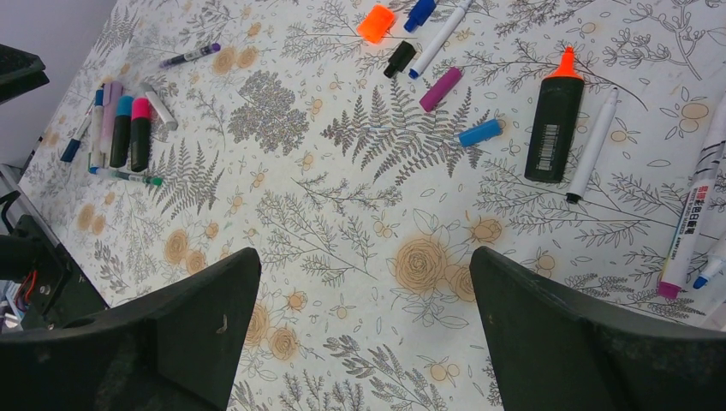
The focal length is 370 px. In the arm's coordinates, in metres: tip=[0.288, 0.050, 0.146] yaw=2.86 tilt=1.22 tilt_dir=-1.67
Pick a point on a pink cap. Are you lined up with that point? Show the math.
Pink cap: at (447, 81)
Going straight down, the gripper lands at: (453, 285)
Error right in the picture ≈ 0.010 m
Error up in the picture ≈ 0.164 m
Picture right, in the arm's axes = (cos(yaw), sin(yaw)) = (cos(2.86), sin(2.86)) = (-0.961, 0.278)
Picture up, in the arm's axes = (-sin(yaw), cos(yaw)) = (-0.278, -0.961)
Move = error right · picture right + error up · picture up = 0.010 · (-0.961, 0.278) + 0.164 · (-0.278, -0.961) = (-0.055, -0.155) m
New position = tip + move = (0.288, 0.050) + (-0.055, -0.155) = (0.233, -0.105) m
Distance to move = √((-0.055)² + (-0.155)²) = 0.164 m
Lined up (within 0.02 m)? 0.164 ≥ 0.02, so no
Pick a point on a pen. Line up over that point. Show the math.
Pen: at (586, 166)
Going straight down, the gripper lands at: (453, 285)
Error right in the picture ≈ 0.097 m
Error up in the picture ≈ 0.072 m
Picture right, in the arm's axes = (cos(yaw), sin(yaw)) = (cos(2.86), sin(2.86)) = (-0.961, 0.278)
Picture up, in the arm's axes = (-sin(yaw), cos(yaw)) = (-0.278, -0.961)
Move = error right · picture right + error up · picture up = 0.097 · (-0.961, 0.278) + 0.072 · (-0.278, -0.961) = (-0.113, -0.042) m
New position = tip + move = (0.288, 0.050) + (-0.113, -0.042) = (0.175, 0.008) m
Distance to move = √((-0.113)² + (-0.042)²) = 0.121 m
Lined up before the move (within 0.02 m)? 0.121 ≥ 0.02, so no
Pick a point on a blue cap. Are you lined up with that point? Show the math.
Blue cap: at (477, 134)
Going straight down, the gripper lands at: (453, 285)
Error right in the picture ≈ 0.029 m
Error up in the picture ≈ 0.111 m
Picture right, in the arm's axes = (cos(yaw), sin(yaw)) = (cos(2.86), sin(2.86)) = (-0.961, 0.278)
Picture up, in the arm's axes = (-sin(yaw), cos(yaw)) = (-0.278, -0.961)
Move = error right · picture right + error up · picture up = 0.029 · (-0.961, 0.278) + 0.111 · (-0.278, -0.961) = (-0.059, -0.099) m
New position = tip + move = (0.288, 0.050) + (-0.059, -0.099) = (0.229, -0.049) m
Distance to move = √((-0.059)² + (-0.099)²) = 0.115 m
Lined up (within 0.02 m)? 0.115 ≥ 0.02, so no
